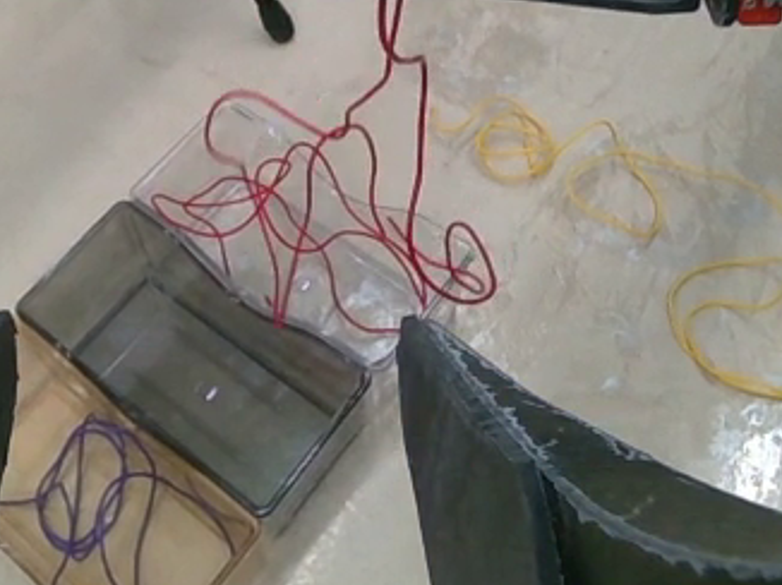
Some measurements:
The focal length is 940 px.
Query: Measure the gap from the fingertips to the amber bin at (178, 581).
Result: 335 mm
